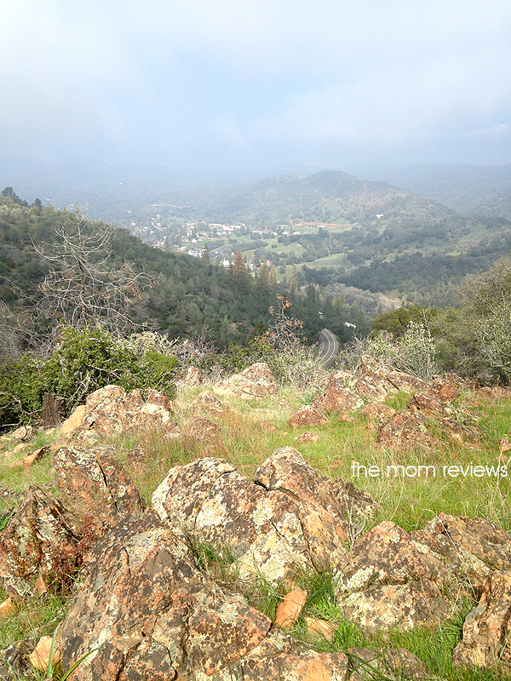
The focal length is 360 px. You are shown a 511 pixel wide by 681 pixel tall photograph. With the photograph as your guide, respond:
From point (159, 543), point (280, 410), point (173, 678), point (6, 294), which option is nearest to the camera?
point (173, 678)

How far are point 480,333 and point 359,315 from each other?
178ft

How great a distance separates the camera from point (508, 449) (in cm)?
397

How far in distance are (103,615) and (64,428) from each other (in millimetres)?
5520

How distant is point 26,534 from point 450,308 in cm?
3518

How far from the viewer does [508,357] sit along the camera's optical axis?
38.1 feet

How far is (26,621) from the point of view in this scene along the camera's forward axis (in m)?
2.12

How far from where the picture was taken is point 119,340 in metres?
10.6

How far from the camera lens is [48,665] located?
5.41 ft

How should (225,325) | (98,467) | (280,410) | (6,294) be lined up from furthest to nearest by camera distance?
(225,325)
(6,294)
(280,410)
(98,467)

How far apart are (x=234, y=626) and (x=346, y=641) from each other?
590 mm

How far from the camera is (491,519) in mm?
2709

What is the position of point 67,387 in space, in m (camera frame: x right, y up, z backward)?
(-4.30, -1.08, -8.26)

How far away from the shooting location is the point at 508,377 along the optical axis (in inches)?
430

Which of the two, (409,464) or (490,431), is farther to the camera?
(490,431)

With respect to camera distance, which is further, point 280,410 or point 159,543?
point 280,410

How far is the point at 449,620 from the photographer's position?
1.92 meters

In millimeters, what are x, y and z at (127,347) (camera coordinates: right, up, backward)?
(-3647, -206, -10266)

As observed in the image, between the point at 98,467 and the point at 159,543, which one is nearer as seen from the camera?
the point at 159,543

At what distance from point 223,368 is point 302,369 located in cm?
346

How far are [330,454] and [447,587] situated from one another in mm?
2175

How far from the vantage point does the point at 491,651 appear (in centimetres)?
161

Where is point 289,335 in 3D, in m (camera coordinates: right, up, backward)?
(1.49, 0.21, -16.00)
